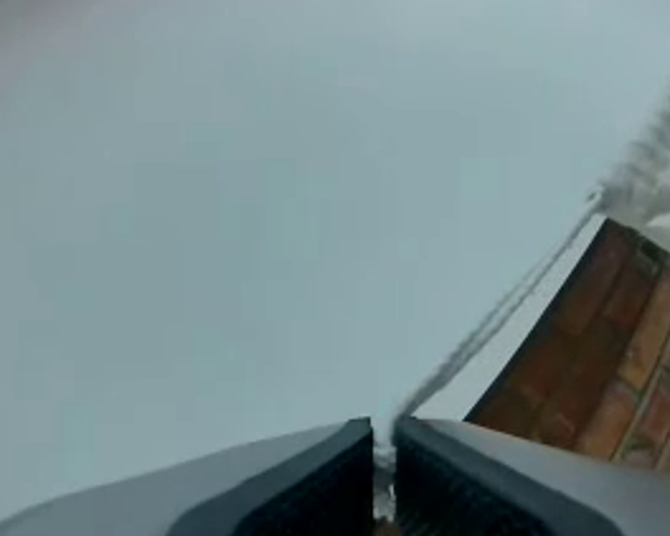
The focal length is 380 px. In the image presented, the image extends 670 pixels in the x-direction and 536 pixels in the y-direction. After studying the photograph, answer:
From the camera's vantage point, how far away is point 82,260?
1.178ft

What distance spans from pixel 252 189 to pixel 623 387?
1.724ft

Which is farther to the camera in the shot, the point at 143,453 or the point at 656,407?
the point at 656,407

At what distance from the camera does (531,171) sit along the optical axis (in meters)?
0.427

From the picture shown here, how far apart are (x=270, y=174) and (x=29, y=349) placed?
0.298m

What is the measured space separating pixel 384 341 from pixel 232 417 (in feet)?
0.442

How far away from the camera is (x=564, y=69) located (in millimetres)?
575

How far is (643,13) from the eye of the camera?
0.837 m

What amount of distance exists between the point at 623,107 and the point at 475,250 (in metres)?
0.460

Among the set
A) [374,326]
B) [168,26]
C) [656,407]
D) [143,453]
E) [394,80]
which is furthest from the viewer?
[168,26]

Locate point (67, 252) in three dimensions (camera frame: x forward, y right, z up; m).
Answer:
(0.365, -0.281, 0.012)

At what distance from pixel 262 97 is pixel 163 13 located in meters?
0.448

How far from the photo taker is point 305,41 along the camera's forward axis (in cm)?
60.3

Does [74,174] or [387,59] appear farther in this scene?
[387,59]

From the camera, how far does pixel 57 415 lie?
0.273 metres

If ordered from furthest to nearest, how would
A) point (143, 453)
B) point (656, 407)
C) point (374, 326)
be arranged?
point (656, 407) → point (374, 326) → point (143, 453)

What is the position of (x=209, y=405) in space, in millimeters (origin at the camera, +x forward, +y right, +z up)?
(287, -98, -106)

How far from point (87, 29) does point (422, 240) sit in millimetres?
858

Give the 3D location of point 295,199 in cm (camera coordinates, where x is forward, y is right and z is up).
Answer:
(40.2, -4.2, 7.2)

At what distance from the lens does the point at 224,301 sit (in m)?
0.338

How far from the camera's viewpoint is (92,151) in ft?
1.474

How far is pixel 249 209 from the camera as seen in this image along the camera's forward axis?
0.395m

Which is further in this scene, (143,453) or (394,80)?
(394,80)
